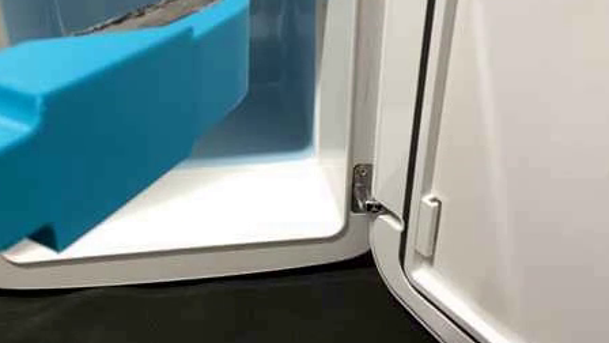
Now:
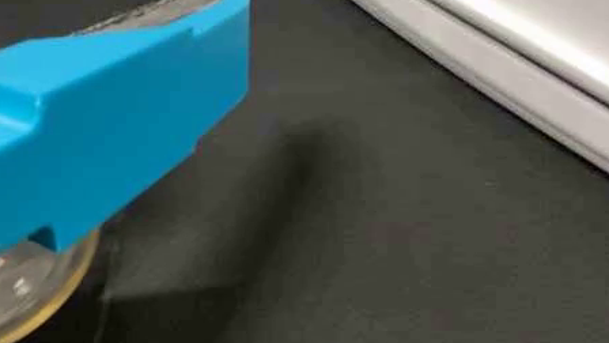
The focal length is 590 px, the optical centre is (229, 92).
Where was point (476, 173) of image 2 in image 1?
out of view
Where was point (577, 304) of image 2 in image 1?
out of view
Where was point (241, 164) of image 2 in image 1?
out of view
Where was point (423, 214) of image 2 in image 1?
out of view
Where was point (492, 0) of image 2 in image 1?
out of view
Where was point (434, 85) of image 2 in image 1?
out of view
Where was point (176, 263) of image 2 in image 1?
out of view
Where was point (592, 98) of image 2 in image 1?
out of view
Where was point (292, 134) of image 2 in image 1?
out of view
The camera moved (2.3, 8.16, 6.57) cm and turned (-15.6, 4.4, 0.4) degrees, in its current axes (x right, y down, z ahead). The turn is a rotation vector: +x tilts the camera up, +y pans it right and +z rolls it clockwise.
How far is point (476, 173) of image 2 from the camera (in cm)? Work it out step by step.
Same point in image 1: out of view, so can't triangulate
Depth ≈ 21.0 cm
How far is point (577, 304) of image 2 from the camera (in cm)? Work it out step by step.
Same point in image 1: out of view, so can't triangulate
Depth ≈ 17.4 cm
